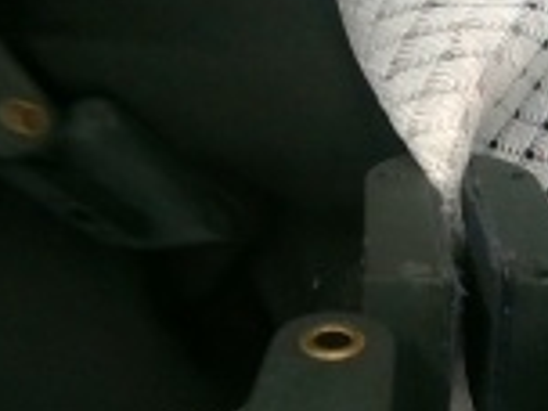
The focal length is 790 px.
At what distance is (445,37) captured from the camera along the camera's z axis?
0.434 ft

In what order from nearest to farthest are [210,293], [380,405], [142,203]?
[380,405]
[142,203]
[210,293]

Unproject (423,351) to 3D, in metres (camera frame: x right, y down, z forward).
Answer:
(0.015, 0.015, 0.079)

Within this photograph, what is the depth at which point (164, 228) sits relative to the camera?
15.3 centimetres

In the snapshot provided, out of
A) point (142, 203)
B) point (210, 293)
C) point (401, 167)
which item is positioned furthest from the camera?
point (210, 293)

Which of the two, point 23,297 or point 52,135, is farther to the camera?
point 23,297

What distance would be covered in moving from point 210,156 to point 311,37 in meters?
0.032

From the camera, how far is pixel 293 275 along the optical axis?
0.562ft

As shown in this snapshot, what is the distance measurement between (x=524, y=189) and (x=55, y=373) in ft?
0.426

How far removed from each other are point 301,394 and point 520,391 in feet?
0.083

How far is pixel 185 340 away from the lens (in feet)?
0.612

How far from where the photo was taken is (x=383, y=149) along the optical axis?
0.160 meters

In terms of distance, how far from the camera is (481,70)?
0.129 meters

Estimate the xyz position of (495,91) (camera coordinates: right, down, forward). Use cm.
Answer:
(4.0, -2.0, 13.5)

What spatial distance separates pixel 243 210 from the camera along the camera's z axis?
0.167m

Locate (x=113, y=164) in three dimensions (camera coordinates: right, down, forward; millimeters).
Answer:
(-28, -8, 147)

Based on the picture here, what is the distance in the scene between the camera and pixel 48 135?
5.40 inches

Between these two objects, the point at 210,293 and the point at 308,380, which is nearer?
the point at 308,380

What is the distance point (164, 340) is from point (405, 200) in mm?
103

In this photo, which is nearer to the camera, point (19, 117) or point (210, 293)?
point (19, 117)

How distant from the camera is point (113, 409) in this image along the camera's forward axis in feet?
0.619

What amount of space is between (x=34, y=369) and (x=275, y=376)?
0.135 meters

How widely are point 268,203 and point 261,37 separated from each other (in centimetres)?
3.4
